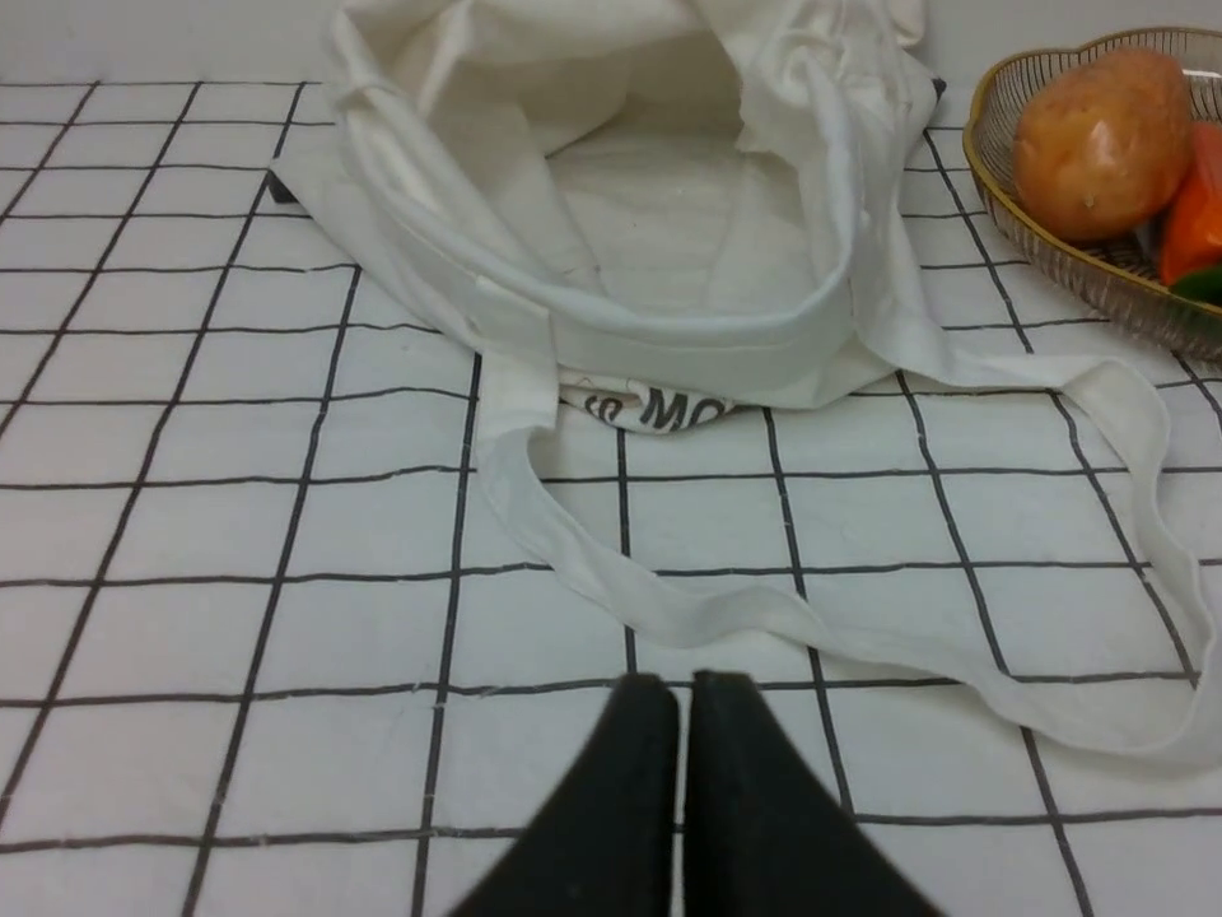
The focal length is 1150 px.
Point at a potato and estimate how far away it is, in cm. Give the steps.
Position in the image: (1100, 138)
Edges: (1069, 70), (1142, 222)
Span in pixels = sqrt((1142 - 1069)^2 + (222 - 70)^2) = 169 px
Physical span ≈ 6.5 cm
Depth = focal length * physical span / span in pixels = 1150 * 6.5 / 169 = 44.2 cm
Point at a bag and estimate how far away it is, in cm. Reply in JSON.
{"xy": [602, 180], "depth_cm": 47.5}
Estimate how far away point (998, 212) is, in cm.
41.5
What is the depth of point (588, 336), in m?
0.343
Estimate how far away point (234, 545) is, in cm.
32.3
